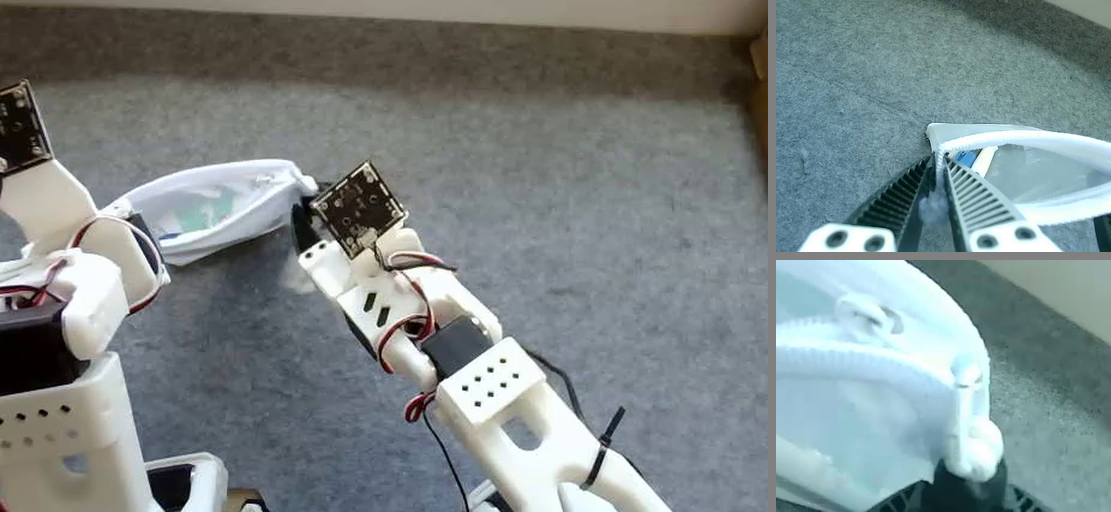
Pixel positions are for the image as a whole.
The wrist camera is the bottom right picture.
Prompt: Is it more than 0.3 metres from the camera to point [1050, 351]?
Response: yes

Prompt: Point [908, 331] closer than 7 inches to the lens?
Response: yes

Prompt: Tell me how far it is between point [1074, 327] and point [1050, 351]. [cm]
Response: 5.3

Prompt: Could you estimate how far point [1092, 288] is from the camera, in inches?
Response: 18.4

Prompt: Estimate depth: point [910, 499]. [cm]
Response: 11.6

